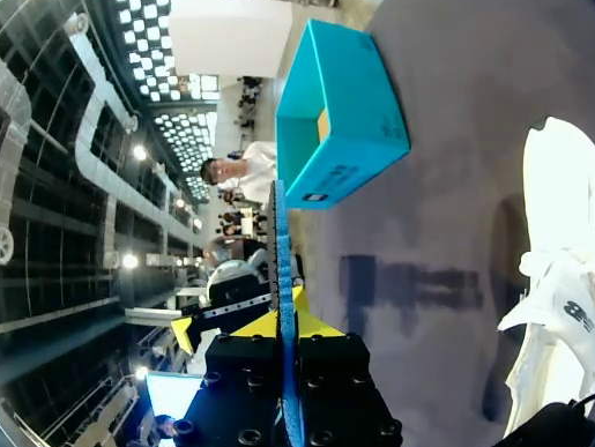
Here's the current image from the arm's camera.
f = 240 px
The camera is separated from the point at (225, 110) by six hundred fifty-seven centimetres.
The photo places the point at (180, 379) at a depth of one hundred forty-nine centimetres.
The camera sees the point at (193, 385) at a depth of one hundred fifty-one centimetres.
The camera sees the point at (168, 126) at a depth of six hundred fifty-two centimetres.
The distance separating the point at (168, 126) and the point at (193, 385) is roughly seven hundred forty-five centimetres.
Out of the point at (351, 171) and the point at (154, 72), closest to the camera is the point at (351, 171).
